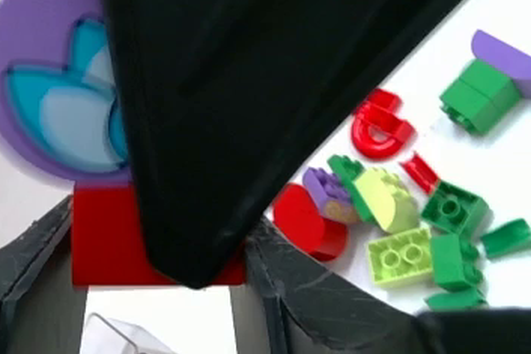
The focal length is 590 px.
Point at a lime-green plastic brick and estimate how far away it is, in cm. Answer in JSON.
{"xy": [402, 261], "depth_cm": 41.5}
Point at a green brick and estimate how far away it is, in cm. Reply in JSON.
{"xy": [455, 211], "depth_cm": 41.3}
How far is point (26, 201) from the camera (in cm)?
65.1
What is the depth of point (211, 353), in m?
0.52
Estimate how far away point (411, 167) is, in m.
0.44
